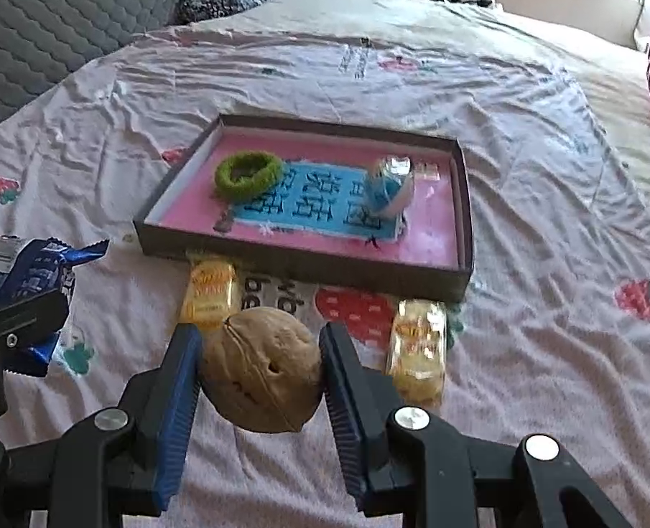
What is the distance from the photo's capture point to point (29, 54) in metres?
0.67

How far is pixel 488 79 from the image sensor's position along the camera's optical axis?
73.8 cm

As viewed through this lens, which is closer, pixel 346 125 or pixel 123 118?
pixel 346 125

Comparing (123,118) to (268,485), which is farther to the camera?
(123,118)

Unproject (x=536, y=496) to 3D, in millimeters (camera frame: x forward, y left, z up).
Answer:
(58, -35, -37)

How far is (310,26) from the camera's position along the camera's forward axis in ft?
3.36

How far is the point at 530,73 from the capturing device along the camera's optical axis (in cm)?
78.7

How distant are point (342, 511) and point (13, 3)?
966mm

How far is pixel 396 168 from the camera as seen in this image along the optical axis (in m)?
0.41

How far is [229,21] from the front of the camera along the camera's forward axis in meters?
1.08

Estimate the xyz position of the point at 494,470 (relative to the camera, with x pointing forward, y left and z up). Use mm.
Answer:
(69, -31, -37)

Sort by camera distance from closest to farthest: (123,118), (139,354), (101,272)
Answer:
(139,354), (101,272), (123,118)

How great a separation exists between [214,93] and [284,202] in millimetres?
295

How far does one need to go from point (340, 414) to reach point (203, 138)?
0.47m

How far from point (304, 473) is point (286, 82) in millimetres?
599

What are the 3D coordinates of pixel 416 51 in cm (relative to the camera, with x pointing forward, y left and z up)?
(83.7, -20.4, 43.8)

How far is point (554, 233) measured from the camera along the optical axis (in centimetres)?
42.4

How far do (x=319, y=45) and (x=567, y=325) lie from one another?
2.419 feet

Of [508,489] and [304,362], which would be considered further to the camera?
[304,362]

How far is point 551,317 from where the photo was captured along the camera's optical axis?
0.34 m

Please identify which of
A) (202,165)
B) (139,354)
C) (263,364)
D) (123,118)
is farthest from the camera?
(123,118)

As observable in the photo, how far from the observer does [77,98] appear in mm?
628

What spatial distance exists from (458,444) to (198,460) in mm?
217
